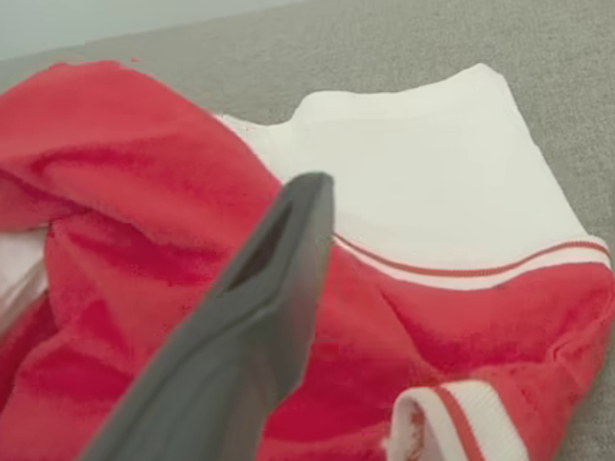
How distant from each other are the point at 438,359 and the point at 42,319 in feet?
0.34

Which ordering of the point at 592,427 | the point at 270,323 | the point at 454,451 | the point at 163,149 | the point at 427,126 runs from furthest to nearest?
the point at 427,126, the point at 163,149, the point at 592,427, the point at 454,451, the point at 270,323

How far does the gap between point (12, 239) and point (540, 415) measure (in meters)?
0.15

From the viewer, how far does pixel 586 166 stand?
0.23 m

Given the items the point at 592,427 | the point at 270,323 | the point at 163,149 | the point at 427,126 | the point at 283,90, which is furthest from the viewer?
the point at 283,90

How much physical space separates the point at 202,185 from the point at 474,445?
0.10m

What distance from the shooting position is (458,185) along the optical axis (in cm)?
23.8

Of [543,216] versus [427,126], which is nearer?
[543,216]

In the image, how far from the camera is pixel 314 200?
0.10 m

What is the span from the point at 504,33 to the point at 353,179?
120 millimetres

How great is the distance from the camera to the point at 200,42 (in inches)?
16.27

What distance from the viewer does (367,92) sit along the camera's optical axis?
0.31m

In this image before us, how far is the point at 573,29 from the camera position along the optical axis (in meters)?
0.30

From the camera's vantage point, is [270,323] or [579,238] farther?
[579,238]

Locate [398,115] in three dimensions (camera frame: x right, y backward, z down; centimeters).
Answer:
(3.4, -27.5, -4.4)

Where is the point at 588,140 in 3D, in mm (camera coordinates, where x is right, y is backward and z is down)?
(99, -241, -31)

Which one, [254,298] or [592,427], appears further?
[592,427]

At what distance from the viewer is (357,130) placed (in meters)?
0.27

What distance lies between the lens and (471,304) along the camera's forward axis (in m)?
0.19

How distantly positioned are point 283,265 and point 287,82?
0.25 meters

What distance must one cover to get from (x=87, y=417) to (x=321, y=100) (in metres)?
0.15

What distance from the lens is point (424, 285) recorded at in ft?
0.66

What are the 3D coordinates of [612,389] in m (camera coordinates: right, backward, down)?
(0.076, -0.176, 0.042)
